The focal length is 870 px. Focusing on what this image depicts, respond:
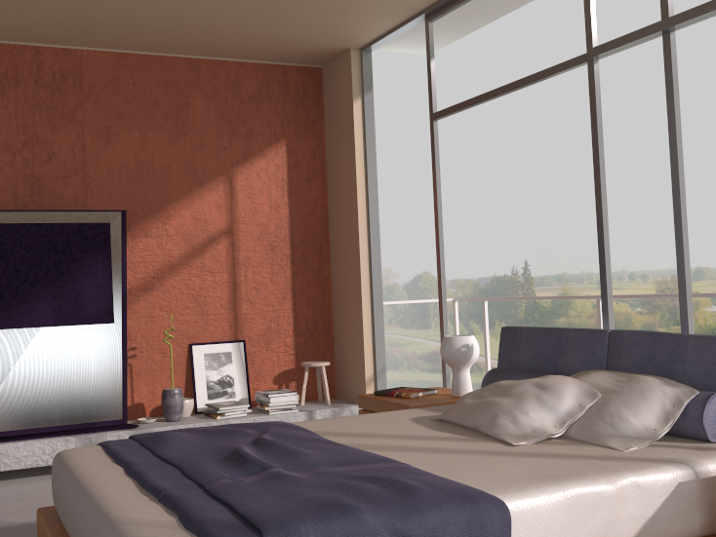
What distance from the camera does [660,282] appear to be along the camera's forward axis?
2248 centimetres

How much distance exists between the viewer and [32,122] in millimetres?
6446

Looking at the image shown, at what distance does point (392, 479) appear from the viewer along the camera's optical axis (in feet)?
8.65

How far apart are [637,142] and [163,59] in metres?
18.2

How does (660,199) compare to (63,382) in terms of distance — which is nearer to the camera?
(63,382)

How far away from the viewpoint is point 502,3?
6.05m

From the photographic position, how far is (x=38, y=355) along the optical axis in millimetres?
5975

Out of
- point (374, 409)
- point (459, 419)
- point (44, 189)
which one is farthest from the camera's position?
point (44, 189)

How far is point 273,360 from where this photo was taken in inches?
284

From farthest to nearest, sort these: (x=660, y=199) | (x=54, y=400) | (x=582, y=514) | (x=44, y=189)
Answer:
(x=660, y=199) > (x=44, y=189) > (x=54, y=400) > (x=582, y=514)

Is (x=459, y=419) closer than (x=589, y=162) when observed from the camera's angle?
Yes

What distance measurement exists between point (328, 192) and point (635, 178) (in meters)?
17.0

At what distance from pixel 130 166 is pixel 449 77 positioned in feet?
59.7

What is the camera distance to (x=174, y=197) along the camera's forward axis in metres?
6.90

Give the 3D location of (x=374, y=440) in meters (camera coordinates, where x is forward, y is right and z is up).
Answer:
(3.59, 0.07, -0.71)

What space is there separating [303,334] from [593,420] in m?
4.19

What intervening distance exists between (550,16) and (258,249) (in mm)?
18373

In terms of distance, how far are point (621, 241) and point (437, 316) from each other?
5.27 meters

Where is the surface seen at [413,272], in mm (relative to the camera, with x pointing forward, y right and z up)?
(24013, 1527, -105)

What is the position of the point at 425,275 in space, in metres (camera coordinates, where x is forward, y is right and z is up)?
(23.93, 1.87, -0.18)

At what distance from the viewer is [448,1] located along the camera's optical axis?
5.87 metres

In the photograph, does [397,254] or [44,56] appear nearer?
[44,56]

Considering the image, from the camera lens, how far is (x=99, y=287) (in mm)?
6201
